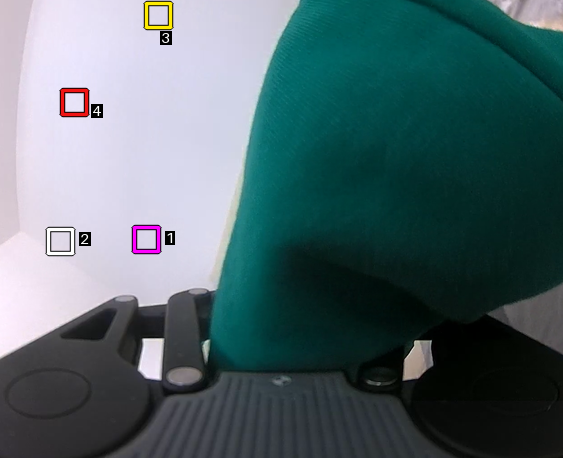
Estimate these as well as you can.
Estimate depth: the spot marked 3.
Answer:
3.8 ft
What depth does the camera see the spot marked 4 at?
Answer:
4.4 ft
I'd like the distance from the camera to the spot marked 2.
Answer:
5.8 ft
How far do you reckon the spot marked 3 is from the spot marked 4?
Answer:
2.0 ft
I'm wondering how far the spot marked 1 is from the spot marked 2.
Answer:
2.2 ft
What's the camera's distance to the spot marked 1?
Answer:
5.5 ft
